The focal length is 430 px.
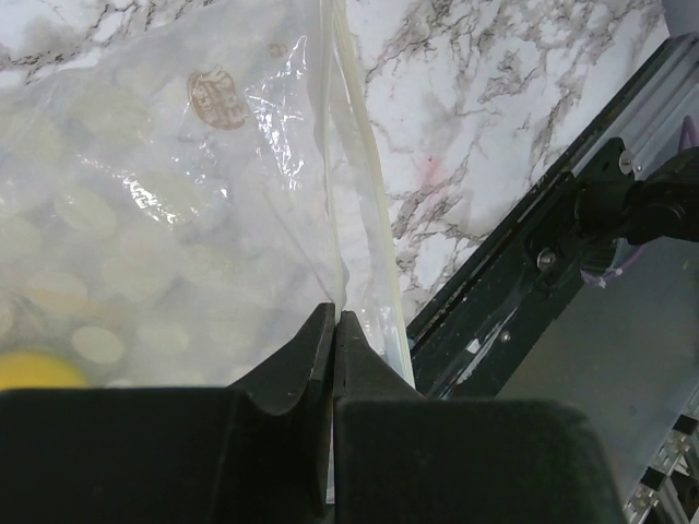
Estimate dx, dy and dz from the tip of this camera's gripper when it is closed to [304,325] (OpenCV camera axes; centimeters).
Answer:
(-0.7, -0.2, -2.8)

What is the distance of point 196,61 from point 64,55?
7.4 centimetres

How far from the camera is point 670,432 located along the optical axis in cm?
69.5

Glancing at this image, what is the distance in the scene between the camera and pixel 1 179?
0.793ft

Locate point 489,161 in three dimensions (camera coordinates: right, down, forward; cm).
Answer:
(13.7, -10.6, 42.6)

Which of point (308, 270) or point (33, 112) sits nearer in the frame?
point (33, 112)

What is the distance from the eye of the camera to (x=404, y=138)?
0.373 meters

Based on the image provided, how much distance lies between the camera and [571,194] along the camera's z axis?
1.576ft

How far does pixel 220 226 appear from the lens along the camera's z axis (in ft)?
1.000

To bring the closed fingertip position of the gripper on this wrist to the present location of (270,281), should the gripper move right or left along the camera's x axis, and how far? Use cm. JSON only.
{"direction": "left", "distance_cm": 5.7}

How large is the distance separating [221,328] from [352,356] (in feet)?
0.786

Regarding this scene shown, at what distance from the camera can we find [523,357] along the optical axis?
1.601ft

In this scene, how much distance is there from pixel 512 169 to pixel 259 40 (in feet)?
0.914

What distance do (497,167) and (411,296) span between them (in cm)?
16.1

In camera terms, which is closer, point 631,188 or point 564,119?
point 631,188

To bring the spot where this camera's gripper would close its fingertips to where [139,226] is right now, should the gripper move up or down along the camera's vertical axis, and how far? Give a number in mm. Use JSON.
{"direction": "up", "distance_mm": 45}

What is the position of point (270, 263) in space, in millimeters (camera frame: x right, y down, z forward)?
(-63, -3, 327)

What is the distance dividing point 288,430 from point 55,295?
27.4cm

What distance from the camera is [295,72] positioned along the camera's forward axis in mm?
315

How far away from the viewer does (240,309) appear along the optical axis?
320 mm

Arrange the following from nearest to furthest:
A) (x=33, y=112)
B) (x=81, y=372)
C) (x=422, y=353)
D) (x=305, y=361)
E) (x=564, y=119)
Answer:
(x=305, y=361) < (x=33, y=112) < (x=81, y=372) < (x=422, y=353) < (x=564, y=119)

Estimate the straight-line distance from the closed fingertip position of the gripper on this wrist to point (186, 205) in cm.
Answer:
18.9

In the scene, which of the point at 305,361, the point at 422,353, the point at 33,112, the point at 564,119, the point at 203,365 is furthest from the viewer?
the point at 564,119

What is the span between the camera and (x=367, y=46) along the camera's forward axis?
0.344 m

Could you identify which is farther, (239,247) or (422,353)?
(422,353)

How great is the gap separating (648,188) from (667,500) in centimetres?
59.9

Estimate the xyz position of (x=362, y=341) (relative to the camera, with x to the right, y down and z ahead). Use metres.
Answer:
(0.002, 0.019, 0.108)
